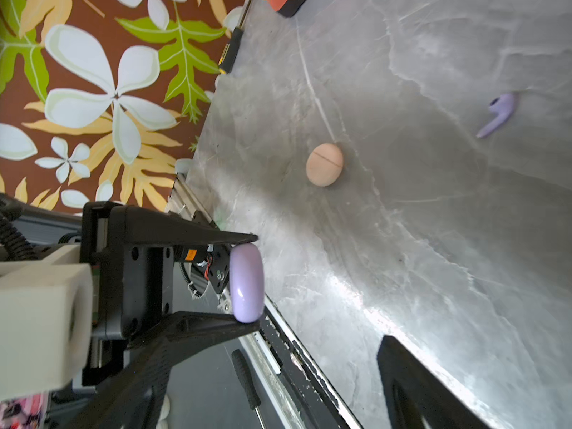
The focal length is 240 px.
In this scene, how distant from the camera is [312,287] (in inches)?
12.01

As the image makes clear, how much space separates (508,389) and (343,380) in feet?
0.439

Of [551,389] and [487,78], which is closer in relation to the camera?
[551,389]

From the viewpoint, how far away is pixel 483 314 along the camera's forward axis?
0.193m

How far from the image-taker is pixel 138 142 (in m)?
0.594

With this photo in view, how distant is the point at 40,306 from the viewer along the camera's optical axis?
2.46 inches

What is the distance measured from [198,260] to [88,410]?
0.421m

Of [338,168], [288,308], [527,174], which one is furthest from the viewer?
[288,308]

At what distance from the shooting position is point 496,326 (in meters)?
0.188

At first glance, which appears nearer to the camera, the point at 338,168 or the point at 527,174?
the point at 527,174

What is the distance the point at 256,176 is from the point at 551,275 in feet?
1.154

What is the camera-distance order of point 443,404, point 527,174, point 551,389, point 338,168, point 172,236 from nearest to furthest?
point 443,404 < point 172,236 < point 551,389 < point 527,174 < point 338,168

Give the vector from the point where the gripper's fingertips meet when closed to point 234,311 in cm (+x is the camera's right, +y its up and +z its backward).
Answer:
(-2.6, -0.6, -5.5)

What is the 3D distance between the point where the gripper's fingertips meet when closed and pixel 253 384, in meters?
0.309

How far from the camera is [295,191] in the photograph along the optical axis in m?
0.350

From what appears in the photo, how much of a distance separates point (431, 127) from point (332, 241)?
0.479 ft

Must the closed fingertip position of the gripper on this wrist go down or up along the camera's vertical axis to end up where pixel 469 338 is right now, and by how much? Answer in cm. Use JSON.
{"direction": "down", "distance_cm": 3.9}

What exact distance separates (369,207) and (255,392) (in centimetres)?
28.2

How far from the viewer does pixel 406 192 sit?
0.245 meters

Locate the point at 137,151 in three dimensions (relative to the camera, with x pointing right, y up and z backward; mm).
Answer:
(-388, 153, -602)

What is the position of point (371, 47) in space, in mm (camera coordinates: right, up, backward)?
(102, 188, -298)

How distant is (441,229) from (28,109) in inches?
28.46

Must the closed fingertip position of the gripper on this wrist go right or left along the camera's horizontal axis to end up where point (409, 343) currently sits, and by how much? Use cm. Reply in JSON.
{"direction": "right", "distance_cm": 11.6}

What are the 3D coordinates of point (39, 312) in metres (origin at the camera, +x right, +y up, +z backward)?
(-0.069, -0.026, -0.062)

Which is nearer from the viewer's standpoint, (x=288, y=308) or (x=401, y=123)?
(x=401, y=123)

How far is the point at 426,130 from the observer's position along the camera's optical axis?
0.241 metres

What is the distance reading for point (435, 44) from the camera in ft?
0.811
